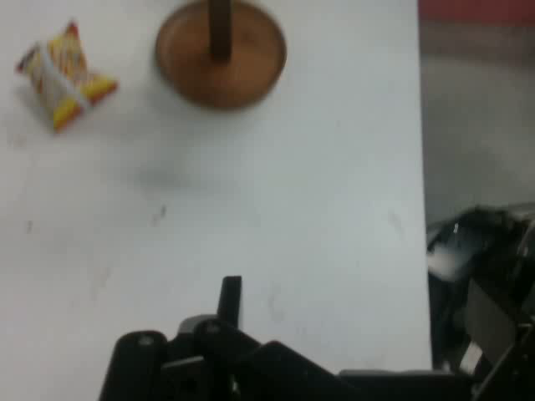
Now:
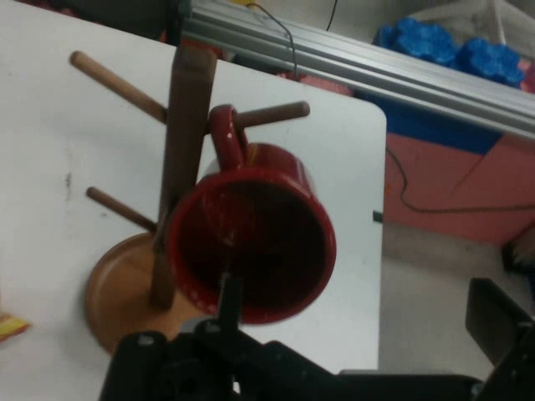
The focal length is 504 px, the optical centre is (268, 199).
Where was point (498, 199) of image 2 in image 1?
out of view
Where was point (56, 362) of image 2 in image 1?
[147, 110]
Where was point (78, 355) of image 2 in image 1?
[163, 104]
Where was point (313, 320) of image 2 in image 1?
[357, 57]
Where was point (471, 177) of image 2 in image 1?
out of view
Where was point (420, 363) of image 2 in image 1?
[470, 146]
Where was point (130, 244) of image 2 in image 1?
[184, 12]
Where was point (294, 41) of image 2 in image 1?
out of view
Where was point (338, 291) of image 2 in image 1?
[378, 31]
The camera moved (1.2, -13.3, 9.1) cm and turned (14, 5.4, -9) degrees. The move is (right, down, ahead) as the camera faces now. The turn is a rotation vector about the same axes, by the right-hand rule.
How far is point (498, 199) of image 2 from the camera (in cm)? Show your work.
Same point in image 1: out of view, so can't triangulate
Depth ≈ 129.4 cm
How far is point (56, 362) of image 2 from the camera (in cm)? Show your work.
Same point in image 1: (147, 110)
Lens distortion: small
Corrected for the turn = (147, 110) rotated by (-14, -5.4, 9) degrees = (104, 211)
Shift in y = 211 - 362 = -151 px
Pixels from centre = 211 - 199 = 12 px
Depth = (focal length * move down - pixels from centre * move ahead) / shift = (504 * (-13.3) - 12 * 9.1) / (-151) = (-6703.2 - 109.2) / (-151) = -6812.4 / (-151) = 45.1 cm
